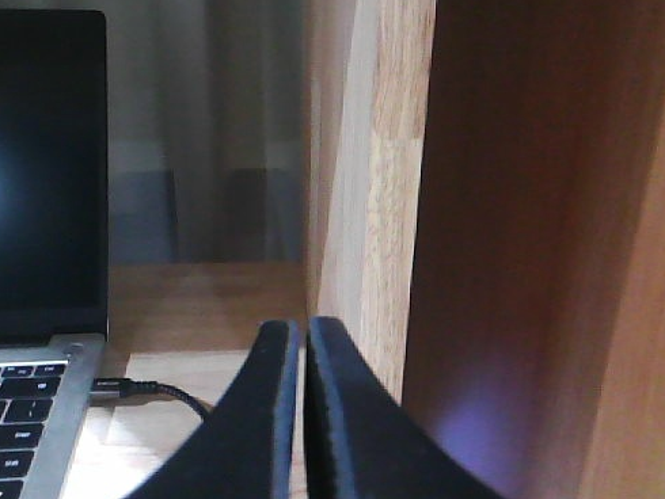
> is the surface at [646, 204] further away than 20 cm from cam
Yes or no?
yes
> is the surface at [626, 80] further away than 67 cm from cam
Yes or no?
no
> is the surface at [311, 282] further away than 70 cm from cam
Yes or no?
no
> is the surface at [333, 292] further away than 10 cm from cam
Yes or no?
yes
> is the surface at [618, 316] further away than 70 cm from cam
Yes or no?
no
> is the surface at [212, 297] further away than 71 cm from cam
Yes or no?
no
